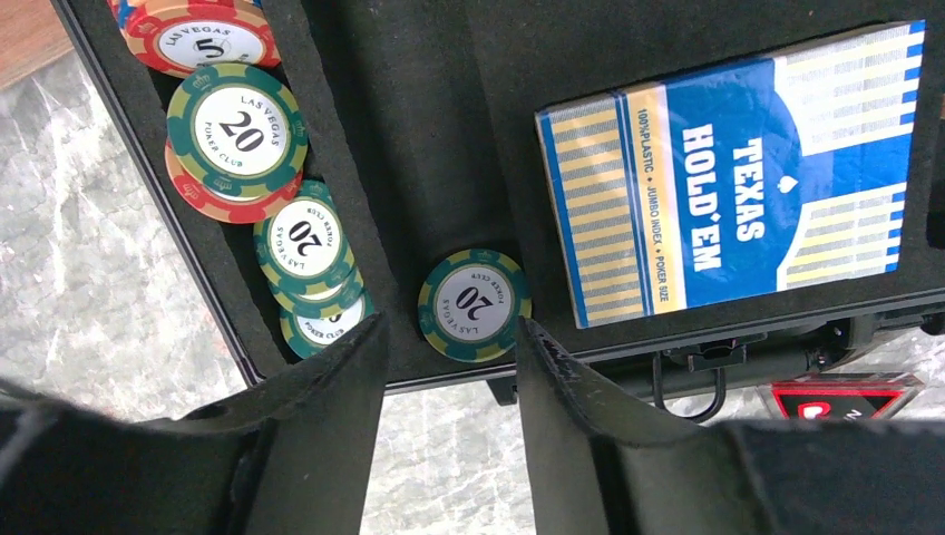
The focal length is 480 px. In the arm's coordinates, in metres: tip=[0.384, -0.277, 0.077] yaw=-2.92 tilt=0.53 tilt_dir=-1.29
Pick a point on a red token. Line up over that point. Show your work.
Red token: at (185, 33)
Going straight down, the gripper lands at: (454, 307)
Gap right in the picture ≈ -0.072 m
Gap up in the picture ≈ 0.083 m
Picture right, in the arm's axes = (cos(yaw), sin(yaw)) = (cos(-2.92), sin(-2.92)) = (-0.976, -0.220)
Picture up, in the arm's axes = (-sin(yaw), cos(yaw)) = (0.220, -0.976)
Move = gap right * picture right + gap up * picture up = -0.072 * (-0.976, -0.220) + 0.083 * (0.220, -0.976) = (0.089, -0.065) m
Target = tip + move = (0.384, -0.277) + (0.089, -0.065) = (0.473, -0.342) m
Length of the move = sqrt(0.089^2 + (-0.065)^2) = 0.110 m
Lined up already (within 0.02 m)? 0.110 >= 0.02, so no
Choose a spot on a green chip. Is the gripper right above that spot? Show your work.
Green chip: at (474, 300)
Going straight down, the gripper lands at: (454, 307)
Gap right in the picture ≈ 0.007 m
Gap up in the picture ≈ 0.002 m
Picture right, in the arm's axes = (cos(yaw), sin(yaw)) = (cos(-2.92), sin(-2.92)) = (-0.976, -0.220)
Picture up, in the arm's axes = (-sin(yaw), cos(yaw)) = (0.220, -0.976)
Move = gap right * picture right + gap up * picture up = 0.007 * (-0.976, -0.220) + 0.002 * (0.220, -0.976) = (-0.006, -0.003) m
Target = tip + move = (0.384, -0.277) + (-0.006, -0.003) = (0.378, -0.280) m
Length of the move = sqrt((-0.006)^2 + (-0.003)^2) = 0.007 m
Lined up (within 0.02 m)? 0.007 < 0.02, so yes
